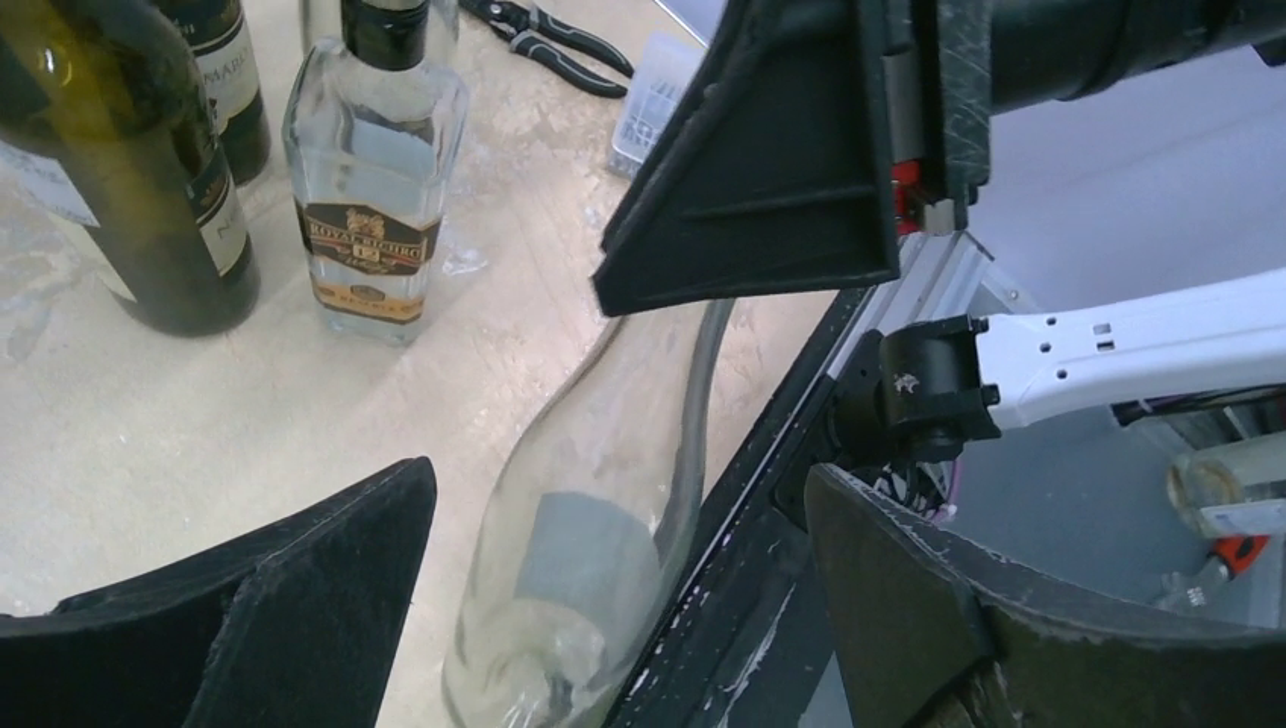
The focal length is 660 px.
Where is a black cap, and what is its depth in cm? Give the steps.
Pixel: (372, 38)
Opposite edges: (343, 35), (423, 35)
Span in pixels = 423 − 343 = 80 px
Real span ≈ 2.8 cm
Depth = focal length × real span / span in pixels = 660 × 2.8 / 80 = 23.1 cm
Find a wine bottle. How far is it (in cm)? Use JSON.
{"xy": [229, 91], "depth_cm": 35.9}
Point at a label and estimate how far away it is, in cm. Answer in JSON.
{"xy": [1244, 519], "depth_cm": 61.9}
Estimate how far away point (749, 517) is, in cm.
48.4
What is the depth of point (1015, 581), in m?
0.082
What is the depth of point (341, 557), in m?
0.103
